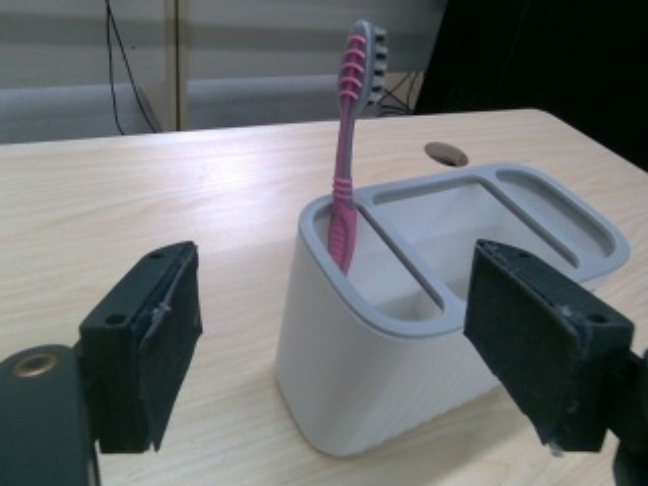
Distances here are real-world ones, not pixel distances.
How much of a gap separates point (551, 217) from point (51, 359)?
0.236 metres

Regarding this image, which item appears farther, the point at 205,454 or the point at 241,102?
the point at 241,102

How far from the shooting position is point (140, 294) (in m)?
0.075

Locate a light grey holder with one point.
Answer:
(428,304)

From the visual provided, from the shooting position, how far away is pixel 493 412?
261 mm

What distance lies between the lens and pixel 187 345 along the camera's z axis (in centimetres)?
9.1

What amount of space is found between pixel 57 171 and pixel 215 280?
0.174 metres

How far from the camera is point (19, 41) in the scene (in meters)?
1.114

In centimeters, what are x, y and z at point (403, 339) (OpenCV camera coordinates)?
(2.6, 3.1, 14.5)

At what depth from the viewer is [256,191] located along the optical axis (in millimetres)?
372

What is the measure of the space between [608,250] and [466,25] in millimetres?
1281

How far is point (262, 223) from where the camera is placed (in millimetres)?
343

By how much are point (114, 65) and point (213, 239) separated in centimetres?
122.9

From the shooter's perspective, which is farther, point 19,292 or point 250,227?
point 250,227

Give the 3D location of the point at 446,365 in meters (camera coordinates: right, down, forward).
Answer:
(0.048, 0.049, 0.179)

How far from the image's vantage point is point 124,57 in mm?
1273

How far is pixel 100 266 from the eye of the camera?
0.280 m

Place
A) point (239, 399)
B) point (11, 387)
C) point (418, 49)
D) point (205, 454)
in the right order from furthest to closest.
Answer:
1. point (418, 49)
2. point (239, 399)
3. point (205, 454)
4. point (11, 387)
